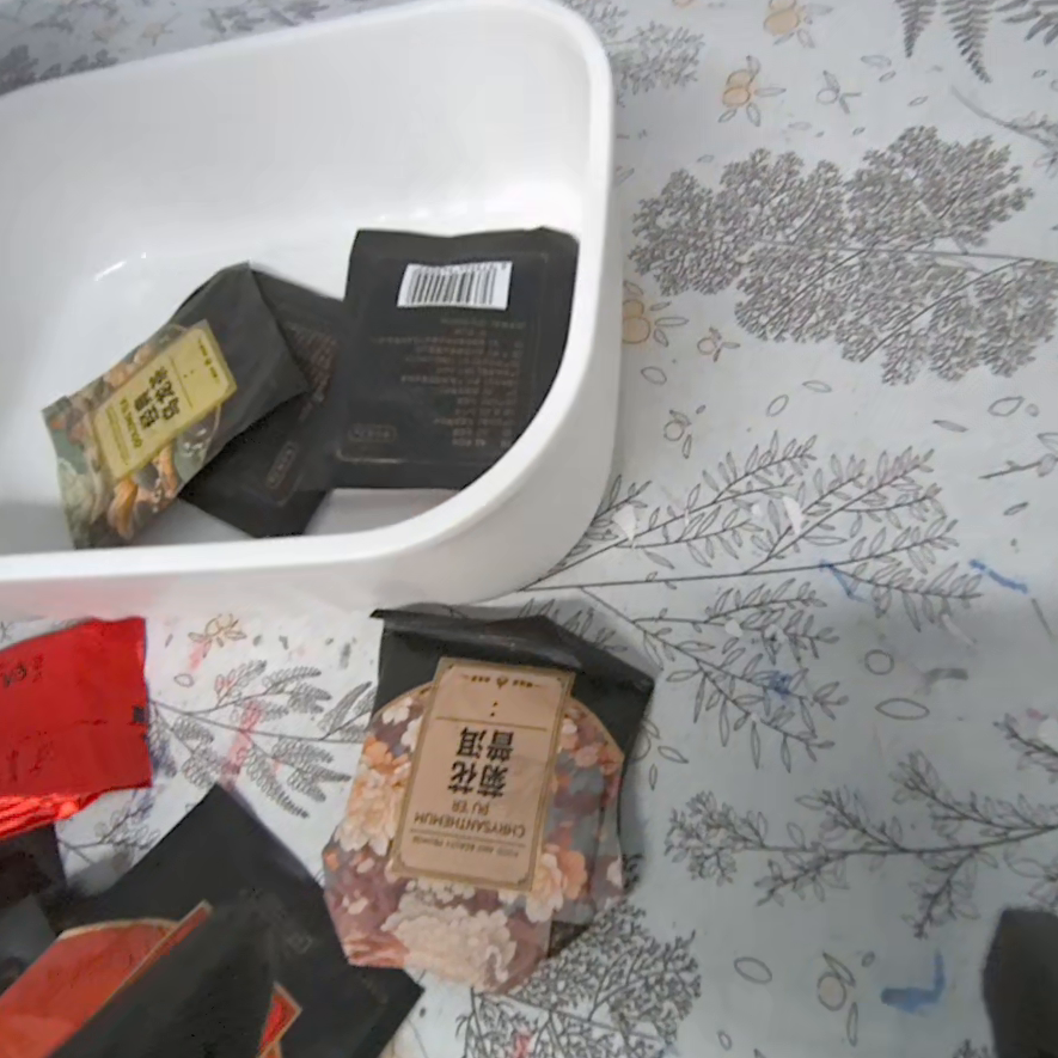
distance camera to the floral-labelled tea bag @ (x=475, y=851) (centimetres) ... 18.8
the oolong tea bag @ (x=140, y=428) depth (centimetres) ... 26.5
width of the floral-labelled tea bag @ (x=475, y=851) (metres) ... 0.068
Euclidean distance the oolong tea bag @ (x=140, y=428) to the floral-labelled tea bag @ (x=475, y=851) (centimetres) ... 17.7
